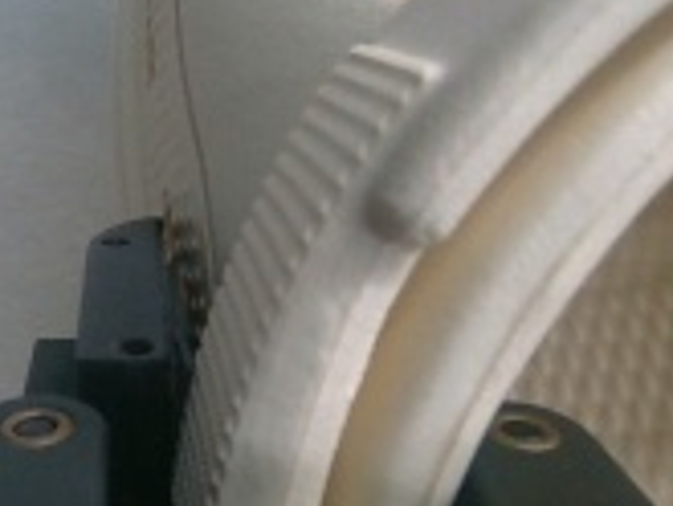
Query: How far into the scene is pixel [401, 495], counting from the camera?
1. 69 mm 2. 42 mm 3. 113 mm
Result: 1
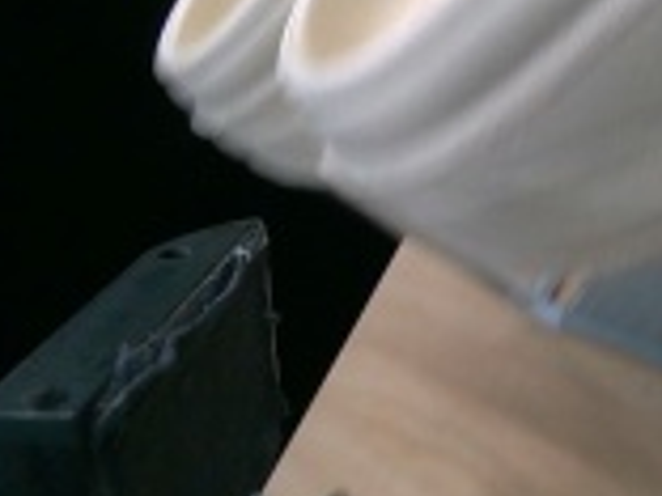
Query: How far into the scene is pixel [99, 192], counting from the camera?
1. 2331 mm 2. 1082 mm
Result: 2
